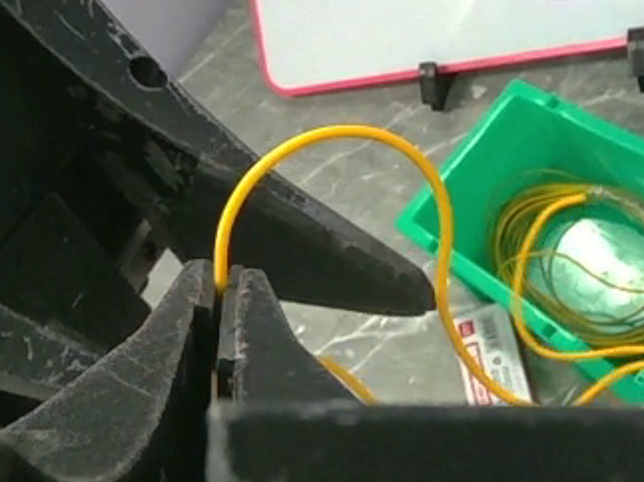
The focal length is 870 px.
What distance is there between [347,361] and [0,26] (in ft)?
1.490

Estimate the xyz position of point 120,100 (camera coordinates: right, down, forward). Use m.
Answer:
(-0.045, -0.031, 0.186)

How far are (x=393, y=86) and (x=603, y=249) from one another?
0.231 meters

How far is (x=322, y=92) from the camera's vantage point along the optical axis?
73.8cm

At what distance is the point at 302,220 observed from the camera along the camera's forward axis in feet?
0.620

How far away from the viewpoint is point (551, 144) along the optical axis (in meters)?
0.556

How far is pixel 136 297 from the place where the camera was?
8.67 inches

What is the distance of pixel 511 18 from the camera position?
1.989 ft

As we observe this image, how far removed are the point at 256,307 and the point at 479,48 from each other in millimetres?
544

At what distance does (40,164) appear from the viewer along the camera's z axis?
0.642ft

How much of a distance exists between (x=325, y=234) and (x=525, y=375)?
1.196 ft

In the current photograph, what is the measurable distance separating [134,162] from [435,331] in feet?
1.343

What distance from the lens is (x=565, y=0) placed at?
0.582 metres

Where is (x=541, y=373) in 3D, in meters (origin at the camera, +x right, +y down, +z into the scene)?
(0.130, 0.079, 0.536)

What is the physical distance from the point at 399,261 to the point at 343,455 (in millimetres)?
156

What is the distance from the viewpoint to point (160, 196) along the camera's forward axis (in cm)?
20.4

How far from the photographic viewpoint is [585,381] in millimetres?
520

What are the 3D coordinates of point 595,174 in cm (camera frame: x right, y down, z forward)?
(16.9, -4.2, 55.0)
